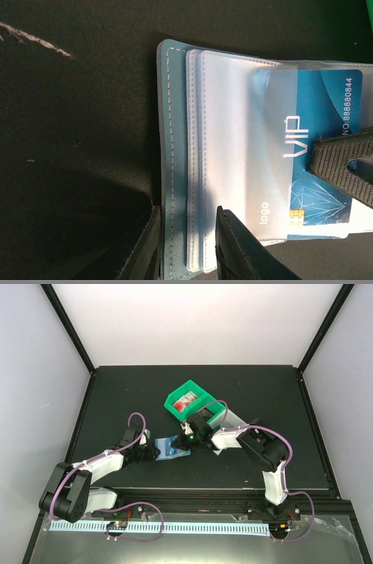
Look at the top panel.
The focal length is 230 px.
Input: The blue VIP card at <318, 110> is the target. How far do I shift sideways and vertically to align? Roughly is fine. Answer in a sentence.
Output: Move 6 cm right and 4 cm up.
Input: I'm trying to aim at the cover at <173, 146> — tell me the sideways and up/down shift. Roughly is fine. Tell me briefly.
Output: 1 cm left and 3 cm up, roughly.
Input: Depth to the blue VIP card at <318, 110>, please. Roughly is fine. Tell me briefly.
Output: Roughly 11 cm from the viewpoint.
